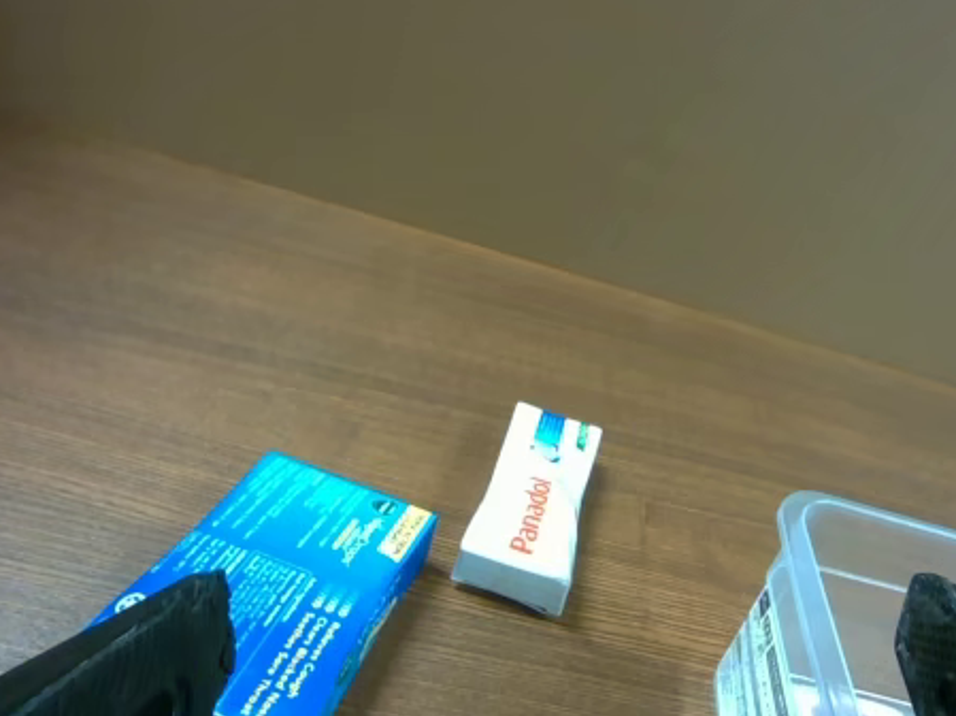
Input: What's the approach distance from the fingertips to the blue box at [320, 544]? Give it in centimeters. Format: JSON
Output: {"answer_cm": 13.4}
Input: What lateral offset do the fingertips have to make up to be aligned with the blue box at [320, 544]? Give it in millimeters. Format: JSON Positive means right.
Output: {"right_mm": -94}
